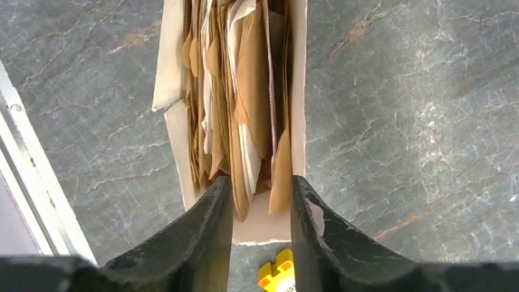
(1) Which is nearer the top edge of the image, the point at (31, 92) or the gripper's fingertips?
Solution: The point at (31, 92).
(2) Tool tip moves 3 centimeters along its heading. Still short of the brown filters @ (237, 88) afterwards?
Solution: Yes.
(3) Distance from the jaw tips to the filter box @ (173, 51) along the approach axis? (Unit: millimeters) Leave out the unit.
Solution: 64
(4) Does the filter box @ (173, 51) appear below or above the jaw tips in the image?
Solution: Above.
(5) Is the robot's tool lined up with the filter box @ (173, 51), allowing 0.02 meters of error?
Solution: No.
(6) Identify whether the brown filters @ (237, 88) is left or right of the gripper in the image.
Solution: left
